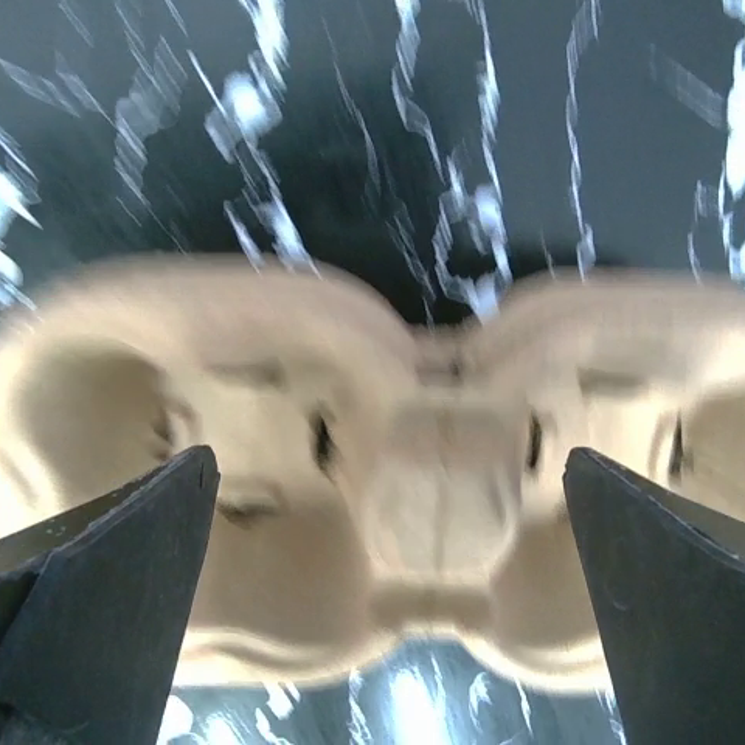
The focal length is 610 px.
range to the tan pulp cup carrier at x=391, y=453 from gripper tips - 0.3cm.
